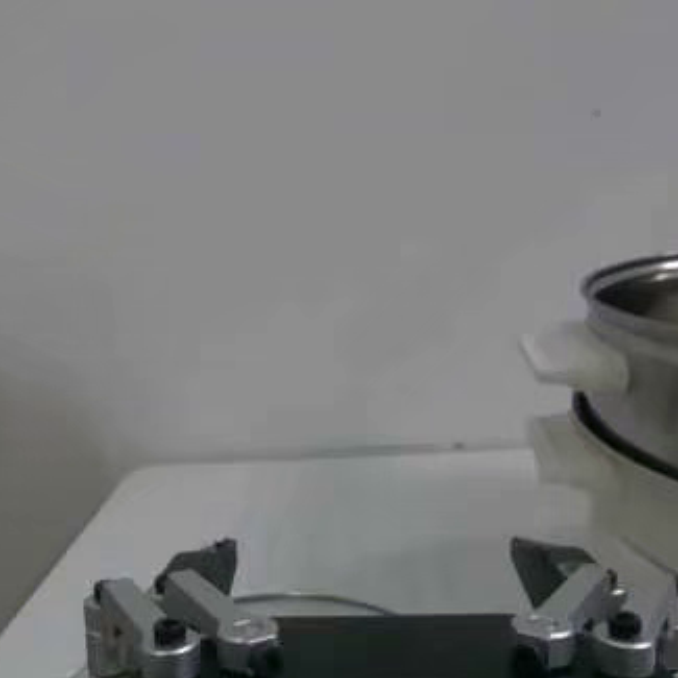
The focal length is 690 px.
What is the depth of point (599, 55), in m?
0.602
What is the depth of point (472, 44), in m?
0.607
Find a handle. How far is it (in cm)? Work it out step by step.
Pixel: (572, 357)
Edges: (524, 356), (622, 356)
Size in pixels = 622 - 524 = 98 px
Actual size ≈ 5.1 cm
Distance from the camera = focal length * actual size / size in pixels = 690 * 5.1 / 98 = 35.9 cm
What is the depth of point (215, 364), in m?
0.719
